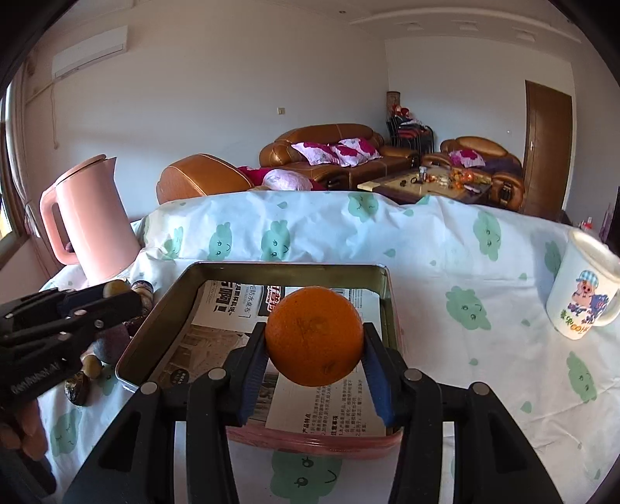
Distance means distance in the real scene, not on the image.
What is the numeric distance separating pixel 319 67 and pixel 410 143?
6.202ft

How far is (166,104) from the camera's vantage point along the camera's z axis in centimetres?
156.4

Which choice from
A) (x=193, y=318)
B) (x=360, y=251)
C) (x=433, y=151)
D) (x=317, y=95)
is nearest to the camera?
(x=193, y=318)

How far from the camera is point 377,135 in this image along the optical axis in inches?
131.02

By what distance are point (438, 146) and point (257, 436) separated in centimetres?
460.5

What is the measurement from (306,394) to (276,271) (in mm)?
118

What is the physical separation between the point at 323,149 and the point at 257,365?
8.383 feet

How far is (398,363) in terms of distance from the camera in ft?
0.266

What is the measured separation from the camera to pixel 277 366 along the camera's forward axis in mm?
99

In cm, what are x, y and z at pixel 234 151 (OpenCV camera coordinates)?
(-86.0, -127.2, 229.1)

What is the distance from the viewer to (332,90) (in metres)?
2.754

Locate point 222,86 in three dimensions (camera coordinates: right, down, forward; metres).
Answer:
(-0.958, -1.914, 1.846)

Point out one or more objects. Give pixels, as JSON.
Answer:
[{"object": "white cartoon mug", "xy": [585, 294]}, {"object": "pink kettle", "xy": [87, 229]}]

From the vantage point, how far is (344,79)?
2801 millimetres

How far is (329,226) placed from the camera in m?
0.300

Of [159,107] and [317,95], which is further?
[317,95]

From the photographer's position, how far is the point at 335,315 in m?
0.103

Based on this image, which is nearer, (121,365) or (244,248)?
(121,365)
